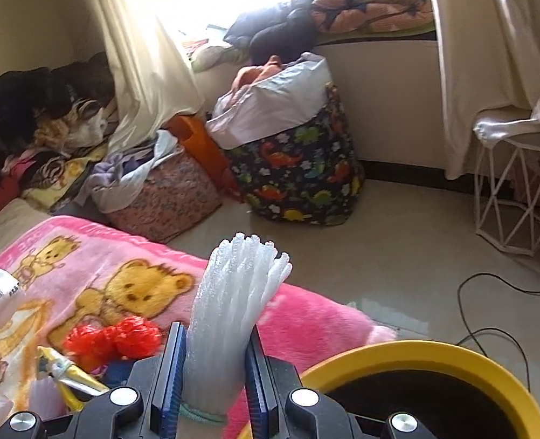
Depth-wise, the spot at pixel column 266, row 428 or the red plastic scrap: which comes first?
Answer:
The spot at pixel column 266, row 428.
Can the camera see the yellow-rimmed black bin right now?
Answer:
Yes.
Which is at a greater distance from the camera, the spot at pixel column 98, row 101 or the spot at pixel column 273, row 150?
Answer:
The spot at pixel column 98, row 101.
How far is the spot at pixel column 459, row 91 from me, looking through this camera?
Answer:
91.7cm.
